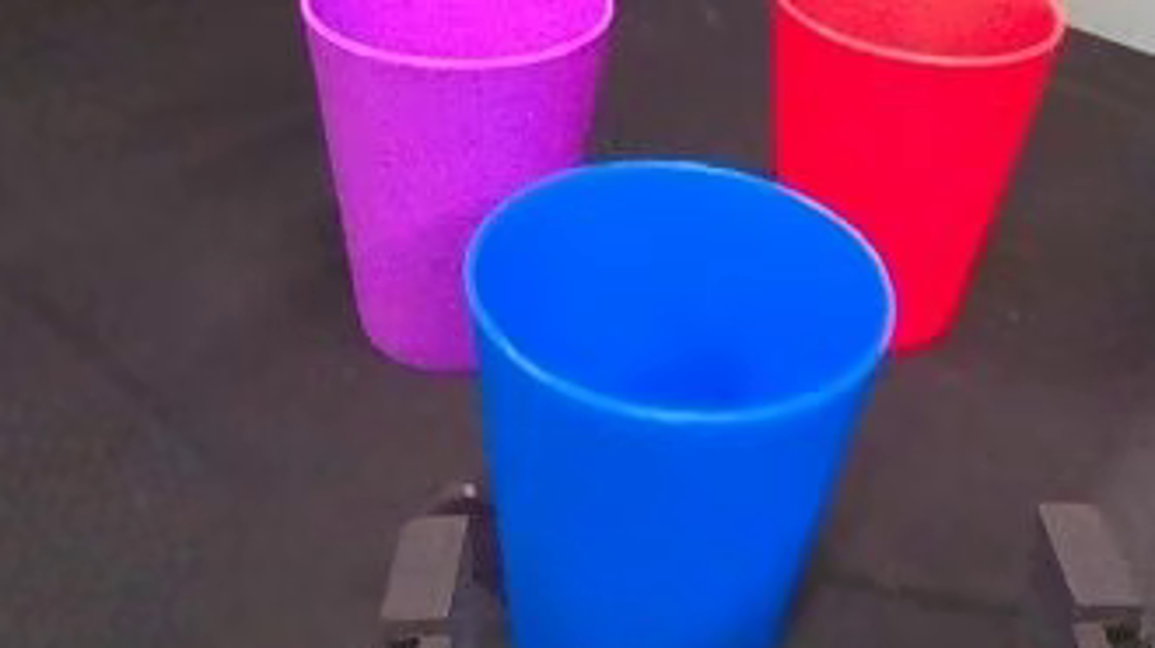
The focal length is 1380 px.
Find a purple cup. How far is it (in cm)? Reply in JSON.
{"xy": [414, 26], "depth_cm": 31.5}
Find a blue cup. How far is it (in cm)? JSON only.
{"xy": [677, 320], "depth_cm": 24.4}
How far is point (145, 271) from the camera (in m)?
0.330
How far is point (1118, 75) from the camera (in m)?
0.470
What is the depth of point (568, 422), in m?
0.181
